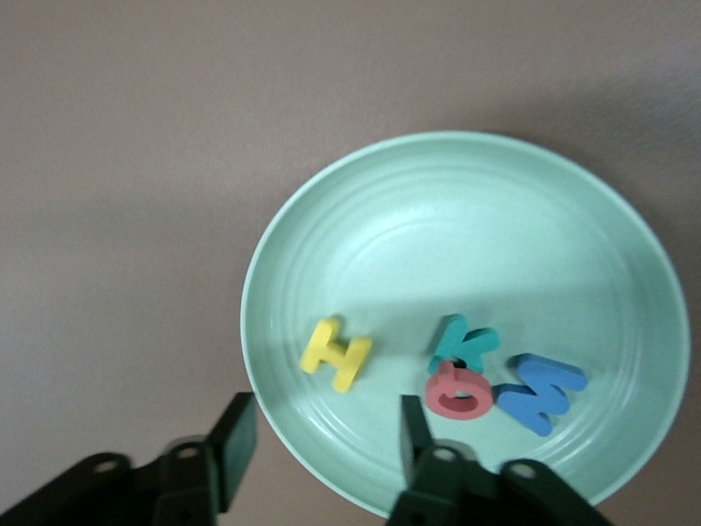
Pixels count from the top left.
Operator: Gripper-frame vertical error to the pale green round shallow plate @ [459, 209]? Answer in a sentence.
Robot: The TCP, moving up or down in the gripper's own frame to center on the pale green round shallow plate @ [459, 209], needs to go 0.09 m up.
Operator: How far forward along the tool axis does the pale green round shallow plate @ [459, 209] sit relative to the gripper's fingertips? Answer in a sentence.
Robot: The forward offset of the pale green round shallow plate @ [459, 209] from the gripper's fingertips along the approach axis is 0.04 m.
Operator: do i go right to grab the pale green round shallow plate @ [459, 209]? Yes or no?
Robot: Yes
